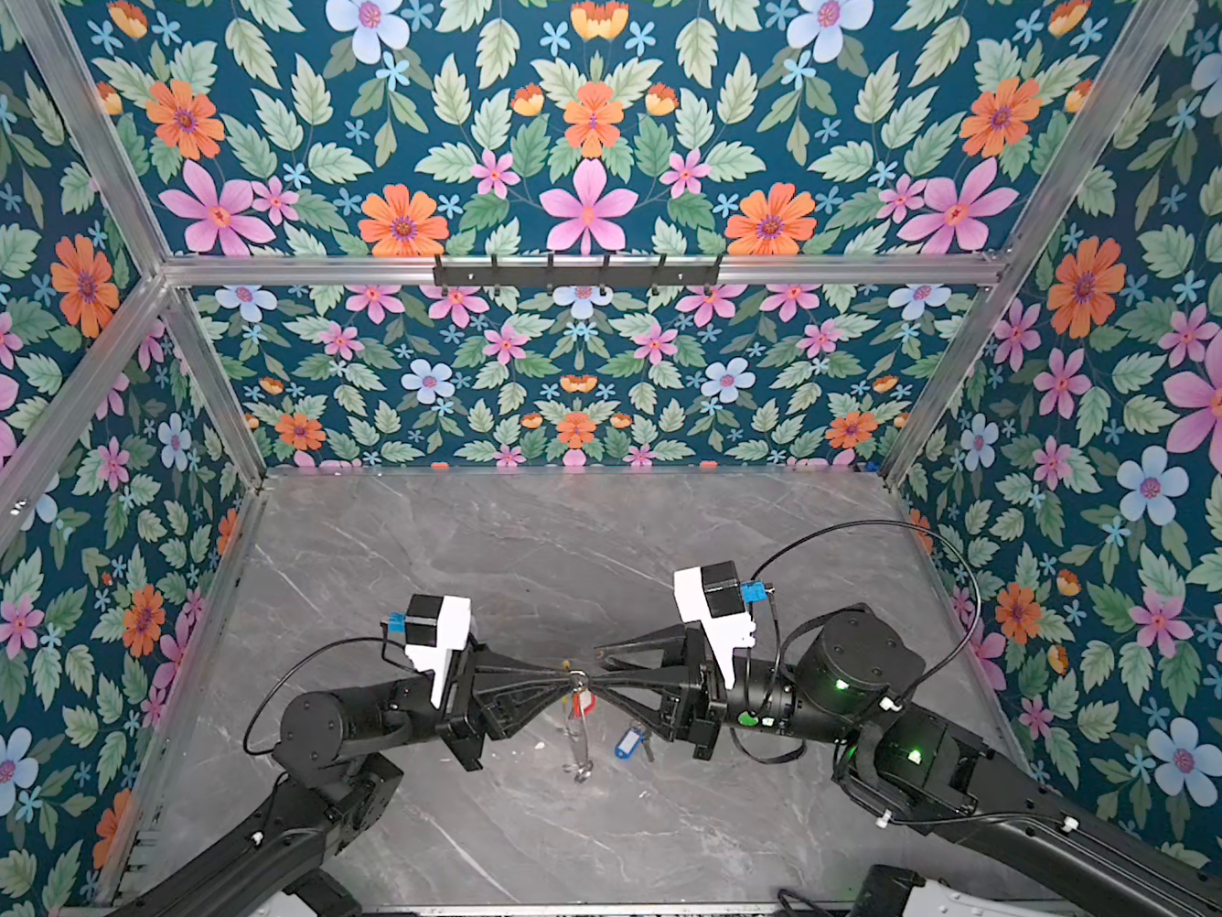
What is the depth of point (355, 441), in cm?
122.1
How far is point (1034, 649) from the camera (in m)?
0.940
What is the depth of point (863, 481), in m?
1.227
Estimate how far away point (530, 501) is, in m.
1.190
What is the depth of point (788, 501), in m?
1.198
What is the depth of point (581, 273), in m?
0.938
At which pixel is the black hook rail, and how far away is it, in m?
(606, 276), 0.941 m
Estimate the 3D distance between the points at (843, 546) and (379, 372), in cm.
83.0
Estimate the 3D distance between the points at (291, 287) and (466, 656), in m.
0.689
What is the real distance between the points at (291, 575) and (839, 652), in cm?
87.7
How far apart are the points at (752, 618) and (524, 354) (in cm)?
70.1
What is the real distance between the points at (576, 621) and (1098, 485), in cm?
69.7
